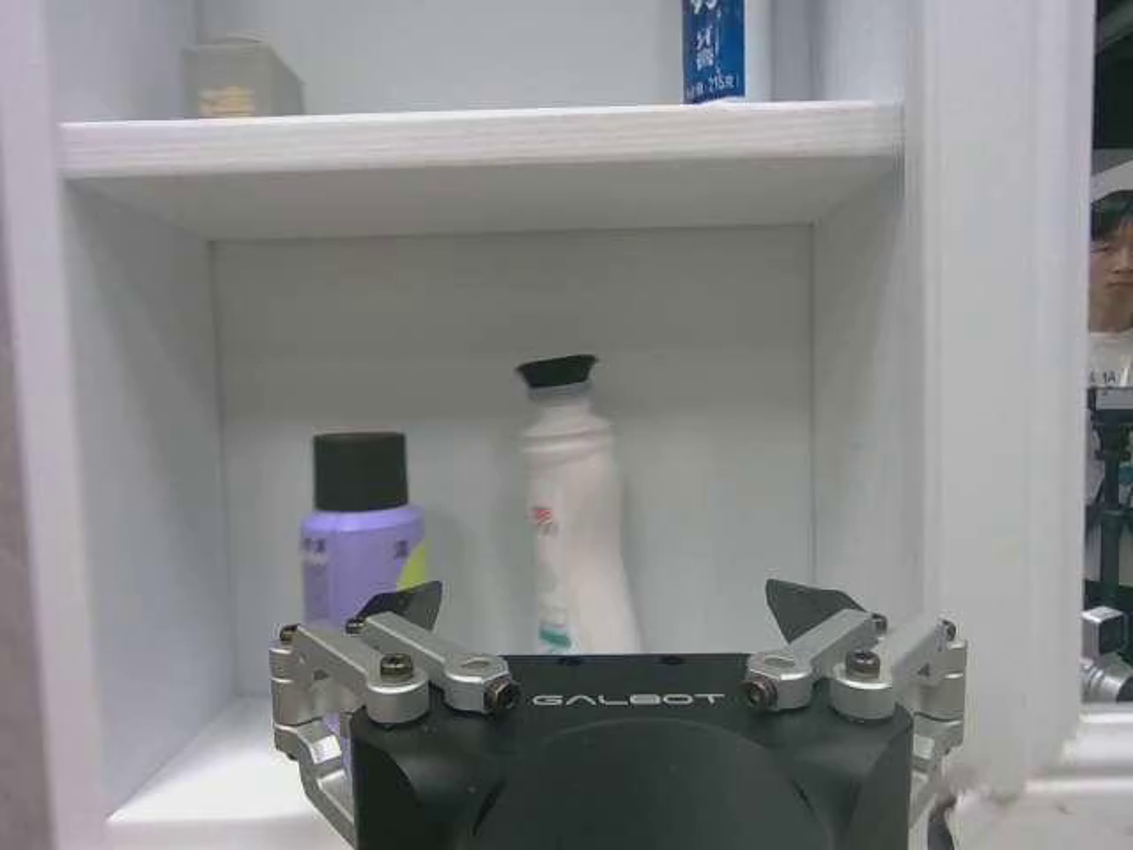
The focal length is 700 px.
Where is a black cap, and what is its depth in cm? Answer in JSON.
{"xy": [360, 468], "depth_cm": 24.4}
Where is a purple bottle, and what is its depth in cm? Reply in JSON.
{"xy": [363, 532], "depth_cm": 23.9}
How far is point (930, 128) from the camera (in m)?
0.210
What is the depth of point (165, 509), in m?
0.260
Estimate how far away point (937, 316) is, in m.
0.213
